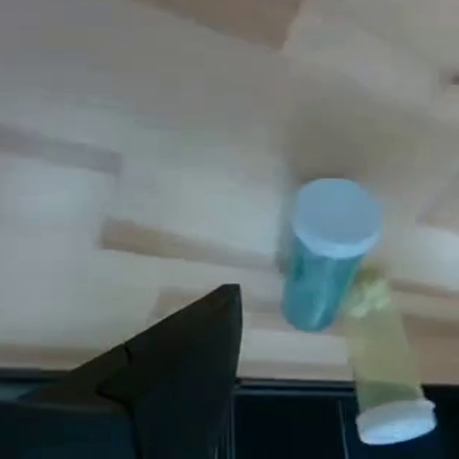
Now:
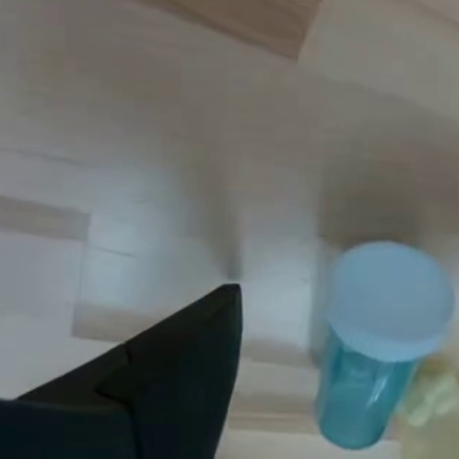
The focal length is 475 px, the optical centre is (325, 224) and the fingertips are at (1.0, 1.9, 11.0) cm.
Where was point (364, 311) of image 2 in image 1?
[317, 224]
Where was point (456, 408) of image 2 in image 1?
[389, 305]
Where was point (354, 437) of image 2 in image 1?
[313, 321]
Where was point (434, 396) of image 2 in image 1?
[372, 296]
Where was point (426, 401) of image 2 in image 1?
[366, 299]
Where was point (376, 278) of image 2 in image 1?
[325, 203]
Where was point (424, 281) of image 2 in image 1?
[359, 205]
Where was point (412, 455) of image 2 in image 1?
[355, 336]
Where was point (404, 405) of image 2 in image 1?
[349, 302]
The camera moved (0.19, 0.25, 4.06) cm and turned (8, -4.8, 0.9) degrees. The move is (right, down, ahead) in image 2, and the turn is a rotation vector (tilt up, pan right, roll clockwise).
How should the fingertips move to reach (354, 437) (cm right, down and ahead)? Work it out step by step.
In image 1: (313, 321)
Lens distortion: small
With the camera's turn undone = (313, 321) rotated by (-8, 4.8, -0.9) degrees = (355, 393)
Disparity in y = 393 - 437 = -44 px
Pixels from centre = 393 - 224 = 169 px
Depth = (focal length · move down - pixels from centre · move ahead) / disparity = (475 · 0.25 - 169 · 4.06) / (-44) = (118.75 - 686.14) / (-44) = -567.39 / (-44) = 12.9 cm
Right of the camera = (x - centre x) · depth / focal length = (354 - 325) · 12.9 / 475 = 0.8 cm
Down from the camera = (y - centre y) · depth / focal length = (437 - 224) · 12.9 / 475 = 5.8 cm
From the fingertips = (right, down, depth) - fingertips = (0.8, 5.8, 12.9) - (1.0, 1.9, 11.0) = (-0.2, 3.9, 1.9) cm
Between the fingers? no
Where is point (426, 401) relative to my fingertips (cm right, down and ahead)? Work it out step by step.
In image 1: (366, 299)
Lens distortion: small
With the camera's turn undone = (366, 299) rotated by (-8, 4.8, -0.9) degrees = (410, 369)
Disparity in y = 369 - 401 = -32 px
Pixels from centre = 369 - 224 = 145 px
Depth = (focal length · move down - pixels from centre · move ahead) / disparity = (475 · 0.25 - 145 · 4.06) / (-32) = (118.75 - 588.7) / (-32) = -469.95 / (-32) = 14.7 cm
Right of the camera = (x - centre x) · depth / focal length = (426 - 325) · 14.7 / 475 = 3.1 cm
Down from the camera = (y - centre y) · depth / focal length = (401 - 224) · 14.7 / 475 = 5.5 cm
From the fingertips = (right, down, depth) - fingertips = (3.1, 5.5, 14.7) - (1.0, 1.9, 11.0) = (2.1, 3.6, 3.7) cm
Between the fingers? no
